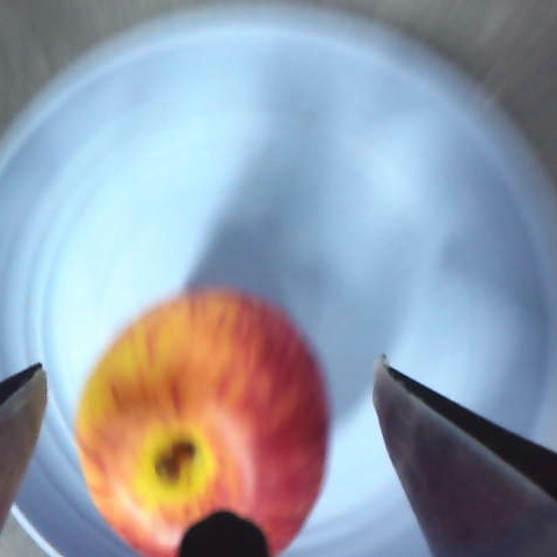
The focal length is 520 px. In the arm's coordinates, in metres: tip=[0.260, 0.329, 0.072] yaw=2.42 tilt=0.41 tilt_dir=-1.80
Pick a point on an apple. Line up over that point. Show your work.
Apple: pixel (207, 418)
Spot straight below the gripper: (215, 378)
Error right in the picture ~ -0.001 m
Error up in the picture ~ -0.008 m
Picture right, in the arm's axes = (cos(yaw), sin(yaw)) = (cos(2.42), sin(2.42)) = (-0.751, 0.661)
Picture up, in the arm's axes = (-sin(yaw), cos(yaw)) = (-0.661, -0.751)
Move = error right * picture right + error up * picture up = -0.001 * (-0.751, 0.661) + (-0.008) * (-0.661, -0.751) = (0.006, 0.005) m
Target = tip + move = (0.260, 0.329) + (0.006, 0.005) = (0.266, 0.334) m
Length of the move = sqrt(0.006**2 + 0.005**2) = 0.008 m
Lined up before the move (within 0.02 m)? 0.008 < 0.02, so yes
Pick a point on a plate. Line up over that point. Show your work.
Plate: pixel (299, 175)
Spot straight below the gripper: (215, 378)
Error right in the picture ~ 0.019 m
Error up in the picture ~ 0.060 m
Picture right, in the arm's axes = (cos(yaw), sin(yaw)) = (cos(2.42), sin(2.42)) = (-0.751, 0.661)
Picture up, in the arm's axes = (-sin(yaw), cos(yaw)) = (-0.661, -0.751)
Move = error right * picture right + error up * picture up = 0.019 * (-0.751, 0.661) + 0.060 * (-0.661, -0.751) = (-0.054, -0.033) m
Target = tip + move = (0.260, 0.329) + (-0.054, -0.033) = (0.206, 0.296) m
Length of the move = sqrt((-0.054)**2 + (-0.033)**2) = 0.063 m
Lined up before the move (within 0.02 m)? 0.063 >= 0.02, so no
